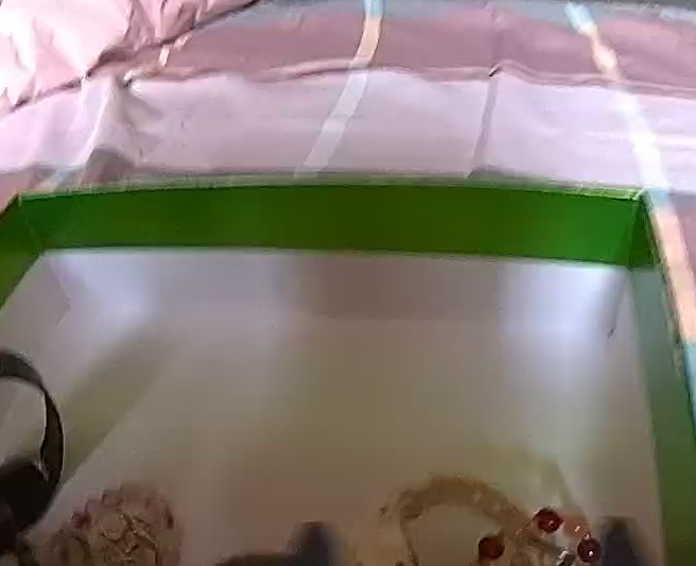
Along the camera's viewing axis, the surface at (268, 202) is 255 mm out.
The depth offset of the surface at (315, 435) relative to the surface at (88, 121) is -266 mm.
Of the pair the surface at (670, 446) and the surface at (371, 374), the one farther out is the surface at (371, 374).
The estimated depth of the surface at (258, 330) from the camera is 291 mm.
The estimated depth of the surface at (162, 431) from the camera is 255 mm.
